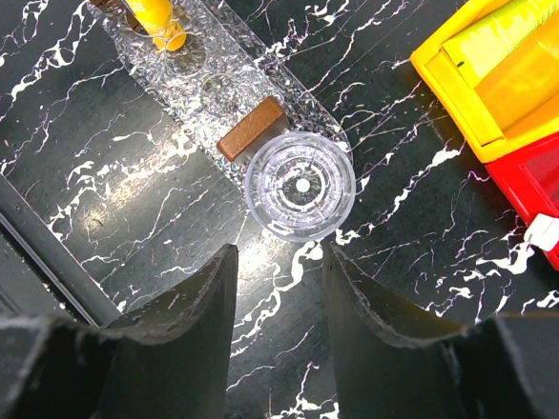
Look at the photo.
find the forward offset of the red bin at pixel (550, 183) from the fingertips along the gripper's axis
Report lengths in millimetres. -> The red bin at pixel (550, 183) is 164 millimetres ahead.
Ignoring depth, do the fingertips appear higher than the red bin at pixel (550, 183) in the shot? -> No.
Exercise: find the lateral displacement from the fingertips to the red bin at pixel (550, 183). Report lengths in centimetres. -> Probably 25.7 centimetres to the right.
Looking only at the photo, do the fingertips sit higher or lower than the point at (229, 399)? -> In the photo, the fingertips appear higher than the point at (229, 399).
